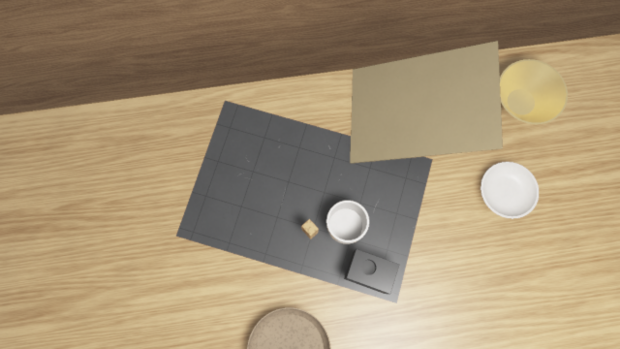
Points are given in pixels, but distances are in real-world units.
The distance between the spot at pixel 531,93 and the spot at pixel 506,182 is 160 millimeters.
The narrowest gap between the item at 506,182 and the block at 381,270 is 170 millimeters.
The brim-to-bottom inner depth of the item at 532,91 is 44 millimeters.
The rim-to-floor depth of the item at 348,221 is 45 millimeters.
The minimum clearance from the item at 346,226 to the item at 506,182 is 184 millimeters.
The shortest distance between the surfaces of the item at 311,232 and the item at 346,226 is 14 millimeters.
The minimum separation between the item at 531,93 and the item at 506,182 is 63 millimeters.
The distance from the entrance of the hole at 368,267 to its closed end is 13 millimeters.
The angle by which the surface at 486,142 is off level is 30 deg.
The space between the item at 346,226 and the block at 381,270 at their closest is 11 millimeters.
